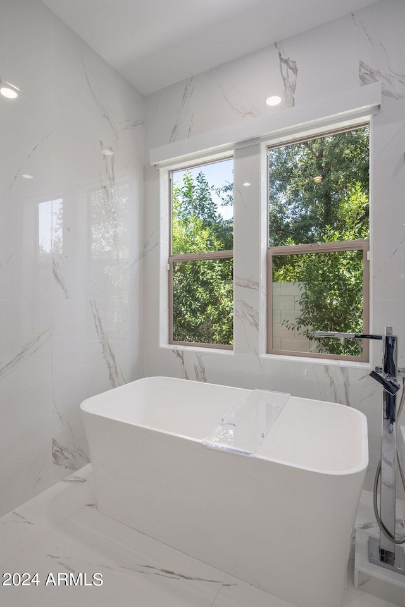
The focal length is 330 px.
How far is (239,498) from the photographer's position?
4.62 feet

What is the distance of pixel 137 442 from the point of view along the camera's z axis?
65.9 inches

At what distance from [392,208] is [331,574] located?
1.93 m

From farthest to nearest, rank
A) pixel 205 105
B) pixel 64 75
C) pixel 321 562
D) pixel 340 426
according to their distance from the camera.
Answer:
pixel 205 105 > pixel 64 75 > pixel 340 426 > pixel 321 562

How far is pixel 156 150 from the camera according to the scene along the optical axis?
2877 mm

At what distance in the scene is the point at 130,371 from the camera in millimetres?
2877

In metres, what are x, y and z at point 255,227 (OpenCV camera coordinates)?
(0.40, -0.58, 2.46)

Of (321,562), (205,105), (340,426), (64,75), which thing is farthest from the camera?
(205,105)

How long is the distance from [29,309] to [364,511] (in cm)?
236

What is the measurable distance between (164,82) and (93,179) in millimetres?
1138

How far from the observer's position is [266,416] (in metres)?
1.78

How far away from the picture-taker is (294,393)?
7.60 feet

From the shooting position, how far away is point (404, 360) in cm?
199

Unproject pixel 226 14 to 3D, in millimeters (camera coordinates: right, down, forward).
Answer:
(160, -1903, 2137)

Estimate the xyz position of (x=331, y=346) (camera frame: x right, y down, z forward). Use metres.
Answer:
(0.93, 0.31, 2.34)

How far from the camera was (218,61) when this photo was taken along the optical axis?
8.42 feet

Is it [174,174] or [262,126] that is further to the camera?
[174,174]

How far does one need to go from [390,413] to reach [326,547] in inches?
24.9

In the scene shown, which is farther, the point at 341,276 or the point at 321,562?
the point at 341,276

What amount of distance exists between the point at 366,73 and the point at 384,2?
0.42 metres

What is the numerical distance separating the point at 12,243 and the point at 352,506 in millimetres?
2151

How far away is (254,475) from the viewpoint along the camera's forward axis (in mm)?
1359

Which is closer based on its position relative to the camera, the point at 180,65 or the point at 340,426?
the point at 340,426
